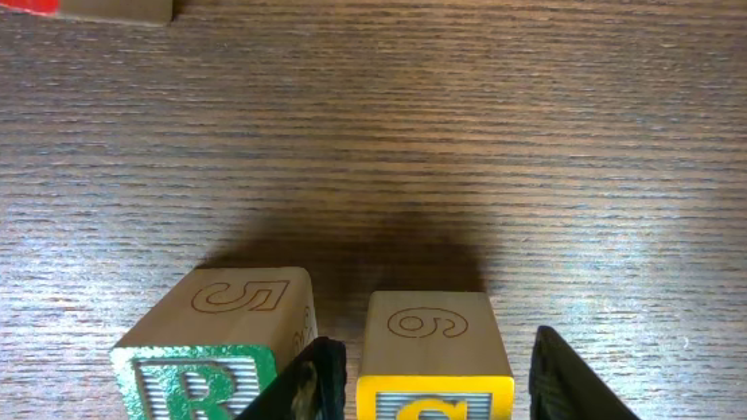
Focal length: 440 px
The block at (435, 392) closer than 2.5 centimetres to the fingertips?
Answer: Yes.
